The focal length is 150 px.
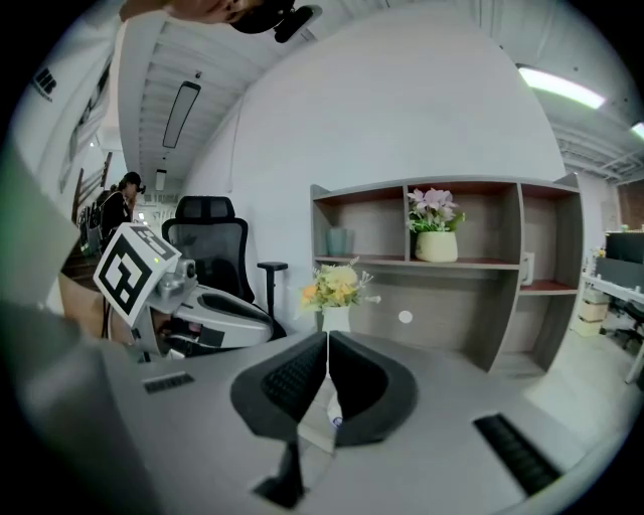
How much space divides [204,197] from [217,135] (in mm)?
1468

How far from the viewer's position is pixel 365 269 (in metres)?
0.561

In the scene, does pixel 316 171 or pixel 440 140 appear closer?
pixel 440 140

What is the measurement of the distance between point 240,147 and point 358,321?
1530 mm

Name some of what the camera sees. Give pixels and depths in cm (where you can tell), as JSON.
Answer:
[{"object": "potted plant", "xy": [437, 232], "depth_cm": 32.7}, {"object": "pack", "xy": [320, 423]}]

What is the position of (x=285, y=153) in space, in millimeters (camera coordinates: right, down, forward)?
(-229, -579, 741)

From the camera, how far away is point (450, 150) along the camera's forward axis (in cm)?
35.4

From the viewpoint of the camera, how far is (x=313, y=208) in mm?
517

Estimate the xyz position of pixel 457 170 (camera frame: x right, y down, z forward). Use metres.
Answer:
(0.417, -0.275, 0.355)

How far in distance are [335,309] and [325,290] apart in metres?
0.052

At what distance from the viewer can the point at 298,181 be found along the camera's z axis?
70.5 cm

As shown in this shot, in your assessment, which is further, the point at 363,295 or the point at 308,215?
the point at 308,215

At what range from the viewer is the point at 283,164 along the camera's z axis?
2.475 ft

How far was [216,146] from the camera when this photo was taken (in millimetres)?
1374

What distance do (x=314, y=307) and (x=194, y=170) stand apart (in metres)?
3.349

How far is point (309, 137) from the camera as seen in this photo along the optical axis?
64.5 cm

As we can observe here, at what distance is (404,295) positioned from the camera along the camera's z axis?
1.630 feet
